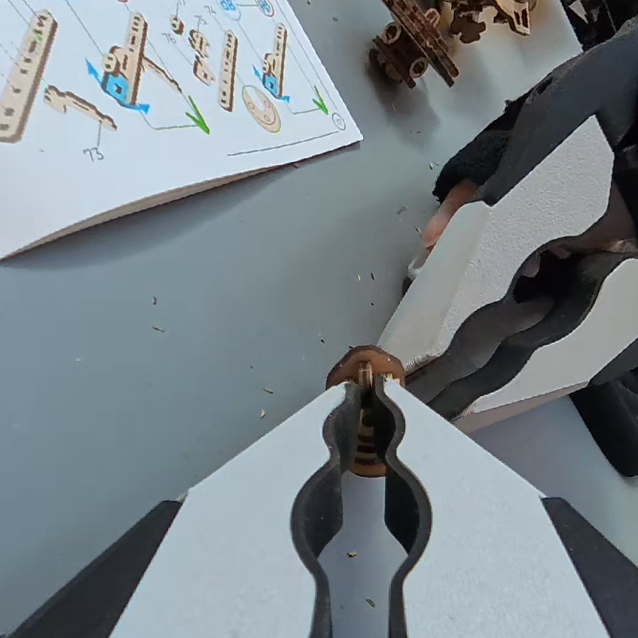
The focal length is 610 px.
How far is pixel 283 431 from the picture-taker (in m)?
0.112

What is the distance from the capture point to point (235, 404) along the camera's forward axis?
15.0 centimetres

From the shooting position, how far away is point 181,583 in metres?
0.077

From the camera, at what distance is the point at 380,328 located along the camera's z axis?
0.679 feet

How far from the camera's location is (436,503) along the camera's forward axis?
8.9 cm

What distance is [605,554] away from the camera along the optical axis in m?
0.077

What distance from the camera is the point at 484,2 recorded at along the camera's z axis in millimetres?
324

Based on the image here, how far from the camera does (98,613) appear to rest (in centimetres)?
7.3
